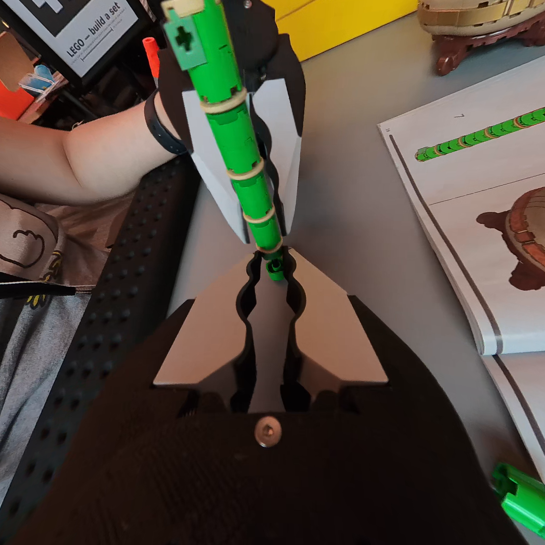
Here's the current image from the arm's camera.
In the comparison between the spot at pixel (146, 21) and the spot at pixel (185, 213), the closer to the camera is the spot at pixel (185, 213).
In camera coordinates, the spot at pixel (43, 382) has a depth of 22.7 centimeters.
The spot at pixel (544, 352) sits 10.0 centimeters from the camera.
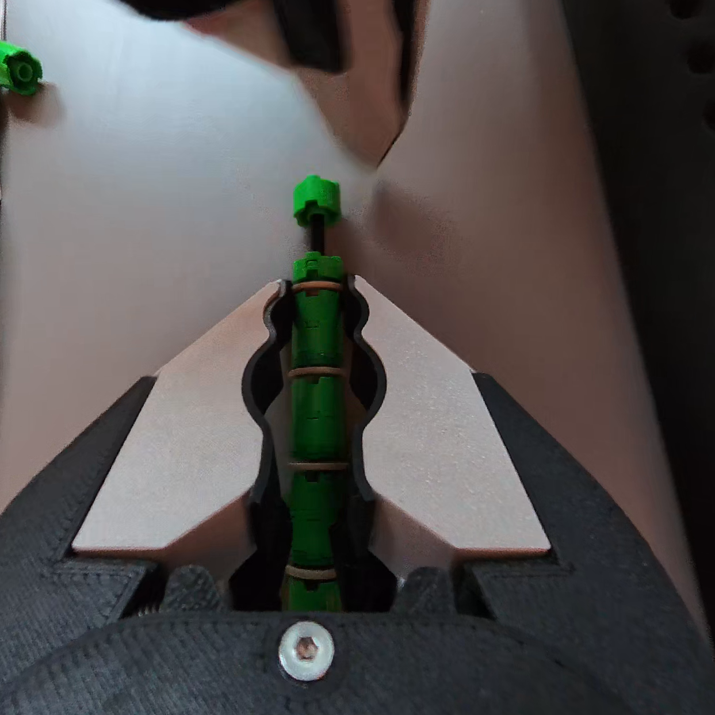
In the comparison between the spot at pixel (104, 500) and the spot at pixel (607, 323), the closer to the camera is the spot at pixel (104, 500).
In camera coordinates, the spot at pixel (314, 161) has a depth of 16.2 centimeters.
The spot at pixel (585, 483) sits 7.7 centimeters from the camera.
